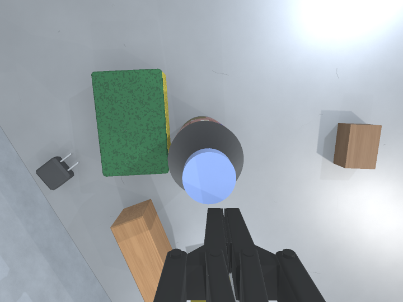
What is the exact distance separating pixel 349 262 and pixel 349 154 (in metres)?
0.154

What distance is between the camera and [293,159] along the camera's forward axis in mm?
315

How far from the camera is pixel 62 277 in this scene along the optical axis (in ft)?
2.282

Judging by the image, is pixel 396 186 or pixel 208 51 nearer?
pixel 208 51

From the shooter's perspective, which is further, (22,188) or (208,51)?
(22,188)

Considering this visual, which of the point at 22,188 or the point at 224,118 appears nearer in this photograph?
the point at 224,118

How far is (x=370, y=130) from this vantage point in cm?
28.5

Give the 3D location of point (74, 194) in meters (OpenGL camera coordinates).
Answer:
(-0.154, -0.053, -0.317)

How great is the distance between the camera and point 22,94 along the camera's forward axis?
11.65 inches

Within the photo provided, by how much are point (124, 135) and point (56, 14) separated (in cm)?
15.4

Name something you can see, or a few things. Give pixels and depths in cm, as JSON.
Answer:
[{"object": "sponge", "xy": [132, 121], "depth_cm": 26.4}, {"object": "charger", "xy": [56, 172], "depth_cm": 29.6}, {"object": "bottle", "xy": [206, 164], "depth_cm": 14.3}, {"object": "block", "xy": [142, 245], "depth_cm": 27.3}]

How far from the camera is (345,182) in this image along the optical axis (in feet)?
1.056

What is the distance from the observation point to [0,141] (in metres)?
0.714

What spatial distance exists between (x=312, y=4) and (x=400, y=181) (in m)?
0.238

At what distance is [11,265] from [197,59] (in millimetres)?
617

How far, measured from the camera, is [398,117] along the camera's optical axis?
0.309 m

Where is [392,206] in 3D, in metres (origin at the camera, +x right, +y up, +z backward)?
(0.241, -0.069, -0.328)

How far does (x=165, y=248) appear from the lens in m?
0.304
